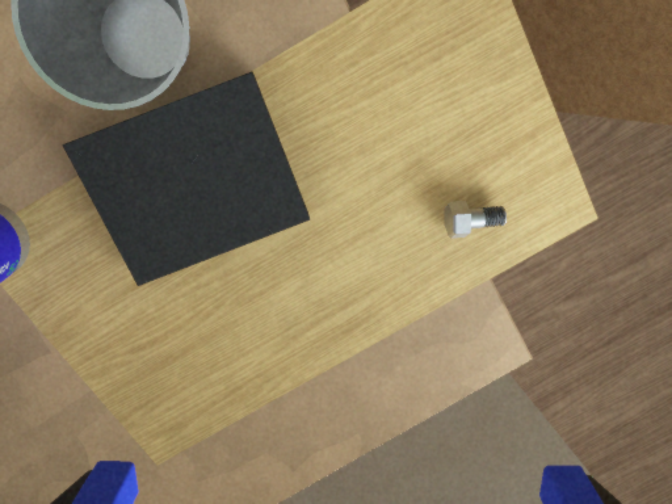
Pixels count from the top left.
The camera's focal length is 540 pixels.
pointing line of jaws within 5 cm of the bolt
1: No 2: Yes
Answer: 1
Using the camera on my hand, how far up or down is the cup from where I point?
1: up 7.8 cm 2: down 7.8 cm
Answer: 1
Report the depth value at the cup.
1: 58.8 cm 2: 35.0 cm
Answer: 2
